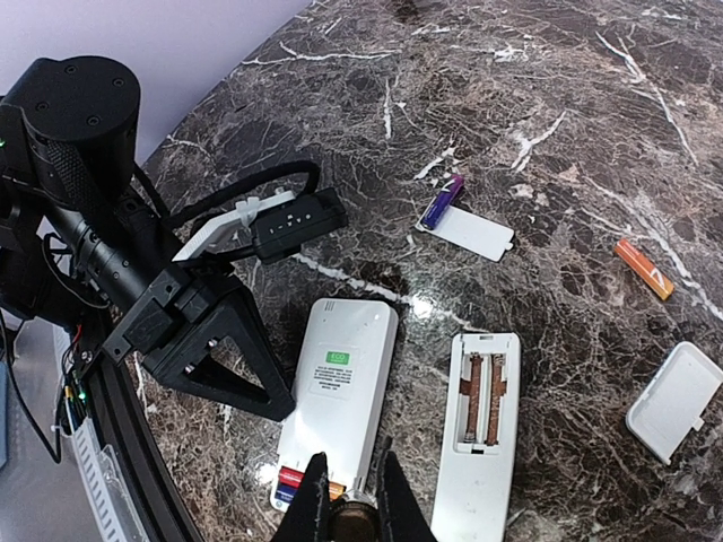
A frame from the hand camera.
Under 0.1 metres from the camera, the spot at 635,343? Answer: No.
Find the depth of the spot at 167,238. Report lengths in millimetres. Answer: About 202 millimetres.
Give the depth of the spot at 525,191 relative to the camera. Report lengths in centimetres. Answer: About 23.3 centimetres.
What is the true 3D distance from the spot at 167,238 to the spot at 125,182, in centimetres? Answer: About 4.2 centimetres.
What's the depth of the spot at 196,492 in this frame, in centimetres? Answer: About 23.9 centimetres.
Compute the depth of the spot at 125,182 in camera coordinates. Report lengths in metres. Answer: About 0.174 metres.
